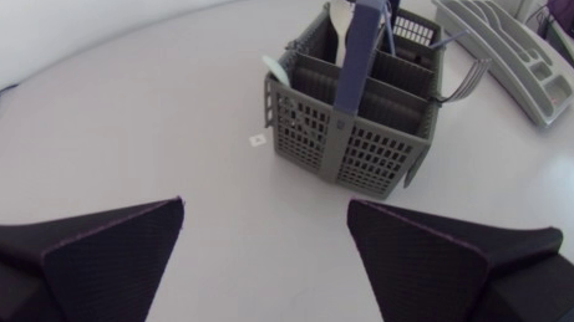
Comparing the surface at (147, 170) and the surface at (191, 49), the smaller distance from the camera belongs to the surface at (147, 170).
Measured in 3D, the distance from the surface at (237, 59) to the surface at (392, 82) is 10.0 inches.
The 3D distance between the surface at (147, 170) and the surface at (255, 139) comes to 5.6 inches.
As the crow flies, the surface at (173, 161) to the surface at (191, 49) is 9.1 inches.
